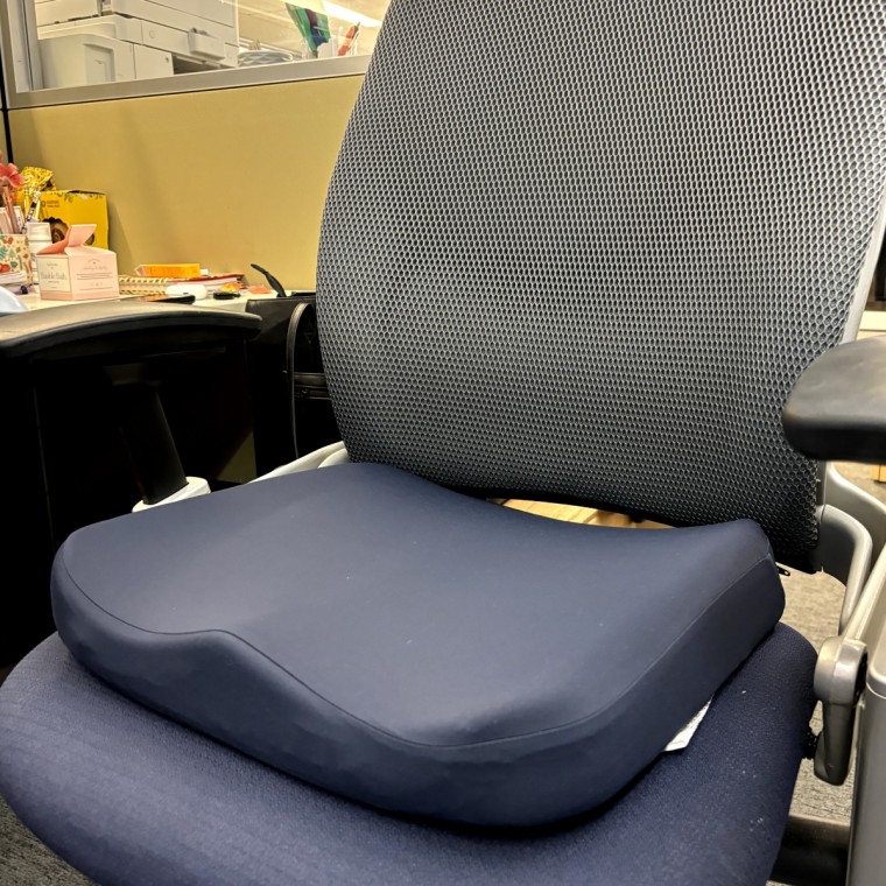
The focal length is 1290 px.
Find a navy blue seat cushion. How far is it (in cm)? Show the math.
Pixel: (420, 639)
Edge pixels: (53, 598), (735, 662)
Apparent size = √((735 - 53)² + (662 - 598)²) = 685 px
Physical size ≈ 45.1 cm
Distance = focal length · physical size / apparent size = 1290 · 45.1 / 685 = 84.9 cm
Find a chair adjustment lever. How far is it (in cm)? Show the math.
Pixel: (838, 704)
Edge pixels: (830, 783), (844, 638)
Apparent size = √((844 - 830)² + (783 - 638)²) = 146 px
Physical size ≈ 9.1 cm
Distance = focal length · physical size / apparent size = 1290 · 9.1 / 146 = 80.4 cm
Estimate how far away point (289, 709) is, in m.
0.798
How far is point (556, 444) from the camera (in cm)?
108.3
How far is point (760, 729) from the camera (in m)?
0.867
